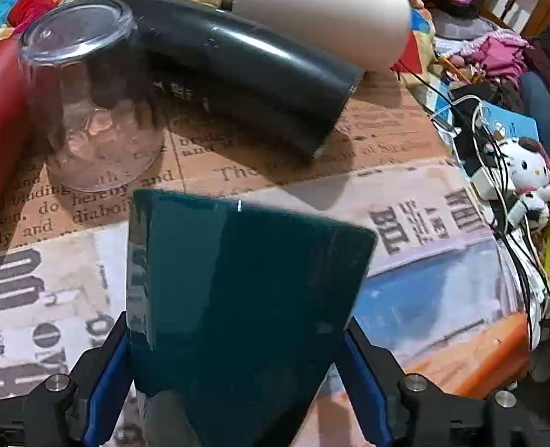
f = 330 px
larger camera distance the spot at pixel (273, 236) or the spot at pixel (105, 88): spot at pixel (105, 88)
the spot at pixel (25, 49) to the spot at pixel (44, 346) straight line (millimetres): 134
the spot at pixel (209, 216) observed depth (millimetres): 70
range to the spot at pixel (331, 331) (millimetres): 82
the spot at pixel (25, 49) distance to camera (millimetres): 95
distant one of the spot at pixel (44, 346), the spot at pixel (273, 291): spot at pixel (44, 346)
